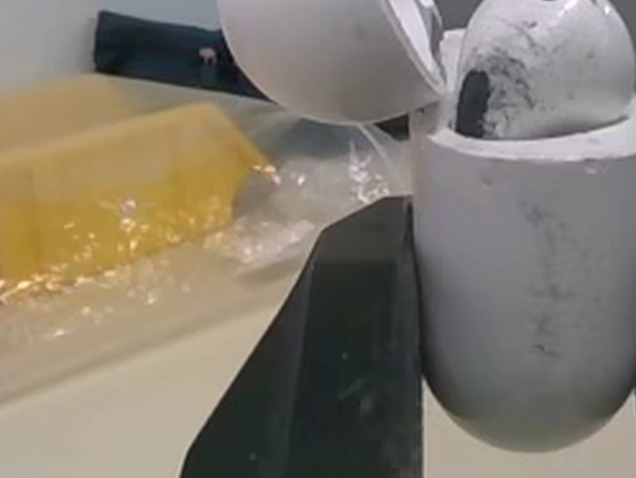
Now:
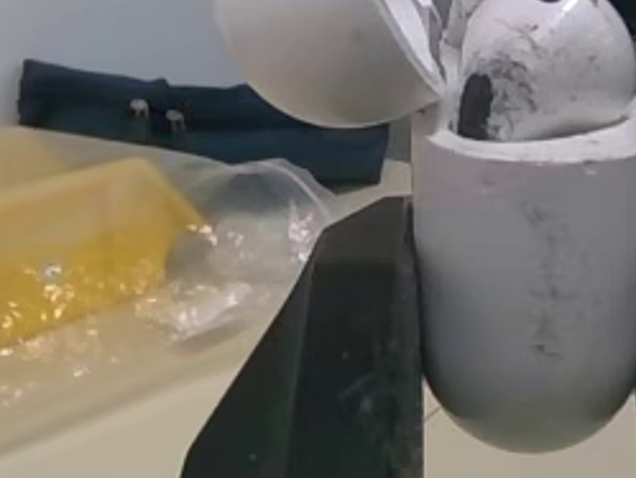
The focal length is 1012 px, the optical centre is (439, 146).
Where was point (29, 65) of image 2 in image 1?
[103, 16]
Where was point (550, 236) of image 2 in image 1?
moved
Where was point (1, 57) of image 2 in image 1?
[78, 8]
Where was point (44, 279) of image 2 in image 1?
[120, 213]
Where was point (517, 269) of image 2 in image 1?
moved
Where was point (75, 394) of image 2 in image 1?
[150, 320]
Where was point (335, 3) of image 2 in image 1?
moved
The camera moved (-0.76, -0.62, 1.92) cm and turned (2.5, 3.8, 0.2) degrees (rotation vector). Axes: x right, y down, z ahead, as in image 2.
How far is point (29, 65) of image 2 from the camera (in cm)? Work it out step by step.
Same point in image 1: (103, 16)
Lens distortion: small
With the camera's turn undone = (103, 16) rotated by (-2.5, -3.8, -0.2) degrees = (28, 59)
Parallax in y = 59 - 65 = -6 px, too small to triangulate
Depth by eye ≈ 72.9 cm
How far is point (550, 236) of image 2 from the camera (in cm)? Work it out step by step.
Same point in image 1: it moved, so can't triangulate
Depth by eye ≈ 7.4 cm
